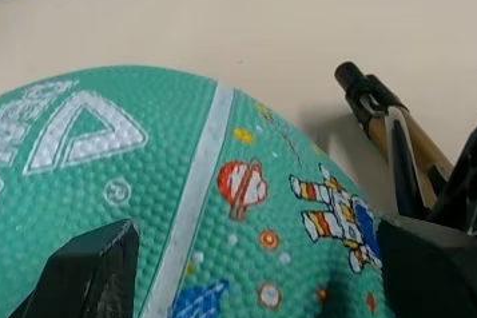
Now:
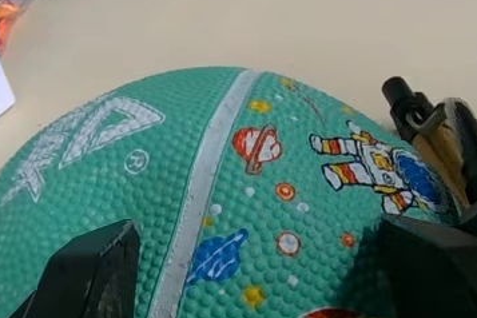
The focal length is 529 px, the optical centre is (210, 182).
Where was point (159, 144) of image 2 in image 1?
moved
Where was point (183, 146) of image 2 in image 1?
moved
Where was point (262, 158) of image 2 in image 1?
moved
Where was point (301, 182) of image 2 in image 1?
moved
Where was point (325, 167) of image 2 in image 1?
moved
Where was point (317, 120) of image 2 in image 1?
moved
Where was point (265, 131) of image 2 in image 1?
moved
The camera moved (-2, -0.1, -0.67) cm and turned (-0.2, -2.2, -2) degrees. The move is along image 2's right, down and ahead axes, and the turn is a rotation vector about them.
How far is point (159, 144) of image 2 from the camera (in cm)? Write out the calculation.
Match in image 1: it moved, so can't triangulate
Depth by eye ≈ 11.0 cm
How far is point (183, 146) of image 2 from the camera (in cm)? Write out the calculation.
Match in image 1: it moved, so can't triangulate
Depth by eye ≈ 11.1 cm
